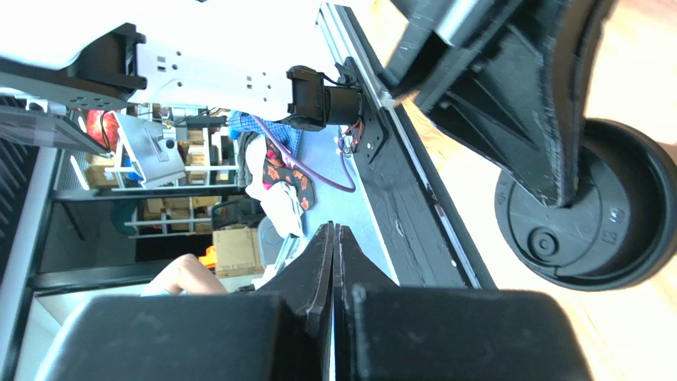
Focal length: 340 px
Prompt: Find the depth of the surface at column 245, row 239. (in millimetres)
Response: about 4056 mm

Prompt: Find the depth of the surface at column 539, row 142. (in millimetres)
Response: about 146 mm

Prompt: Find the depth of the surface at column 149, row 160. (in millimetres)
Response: about 892 mm

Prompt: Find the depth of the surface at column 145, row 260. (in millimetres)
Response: about 4921 mm

